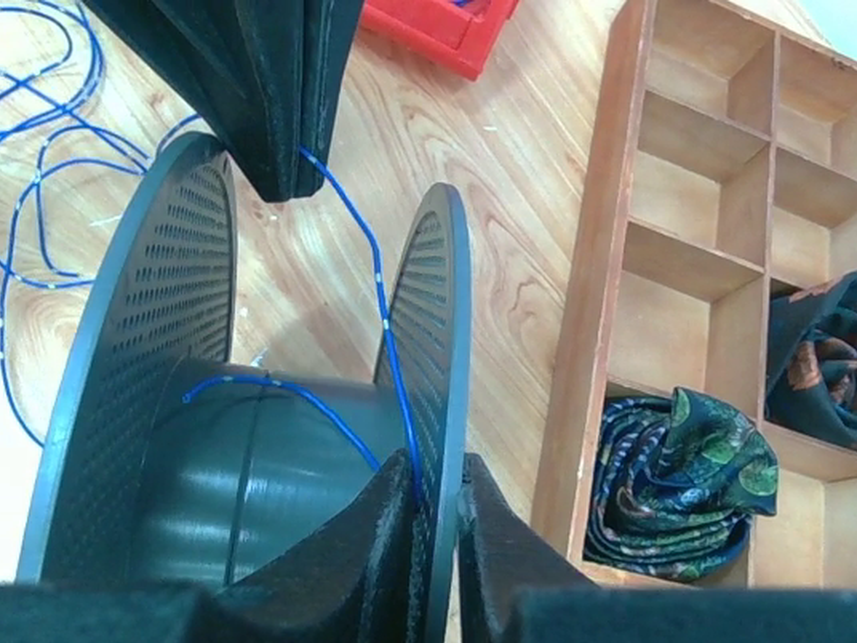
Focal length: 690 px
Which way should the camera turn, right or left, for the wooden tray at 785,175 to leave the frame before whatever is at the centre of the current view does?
left
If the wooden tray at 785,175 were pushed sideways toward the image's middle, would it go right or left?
left
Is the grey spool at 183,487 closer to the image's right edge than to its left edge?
no
